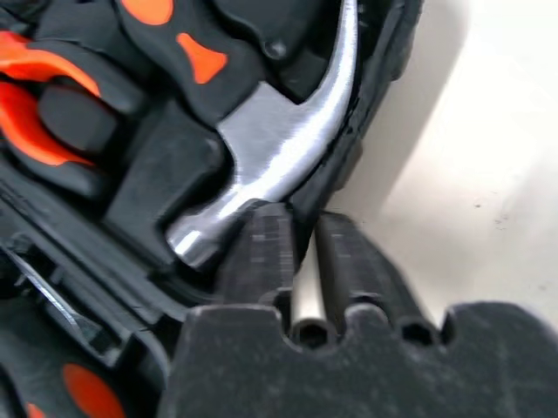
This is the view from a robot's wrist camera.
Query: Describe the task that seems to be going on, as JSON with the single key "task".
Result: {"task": "handling tools in a tool case"}
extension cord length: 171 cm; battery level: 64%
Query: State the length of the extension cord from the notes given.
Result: 171 cm
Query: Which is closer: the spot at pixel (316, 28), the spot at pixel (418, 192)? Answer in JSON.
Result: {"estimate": "spot at pixel (316, 28)"}
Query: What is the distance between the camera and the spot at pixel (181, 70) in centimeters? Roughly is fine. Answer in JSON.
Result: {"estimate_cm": 9}
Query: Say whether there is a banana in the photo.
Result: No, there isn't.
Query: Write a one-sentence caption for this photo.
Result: A gripper reaches down beside an open black tool case holding tools with orange and black handles.
